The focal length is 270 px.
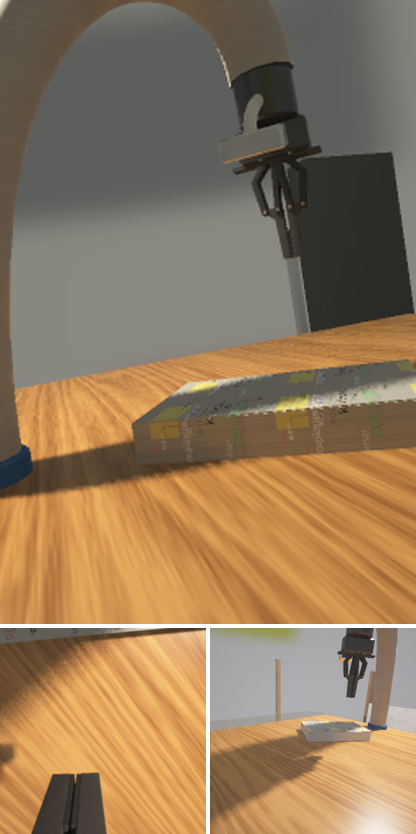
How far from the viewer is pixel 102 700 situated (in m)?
0.272

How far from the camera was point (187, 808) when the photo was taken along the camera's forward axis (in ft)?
1.063

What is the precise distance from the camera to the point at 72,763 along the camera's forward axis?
300mm

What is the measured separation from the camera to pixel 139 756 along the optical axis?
297mm

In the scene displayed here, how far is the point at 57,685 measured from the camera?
266 mm

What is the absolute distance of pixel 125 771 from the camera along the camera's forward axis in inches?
12.00

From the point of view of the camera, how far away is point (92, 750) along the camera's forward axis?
295mm
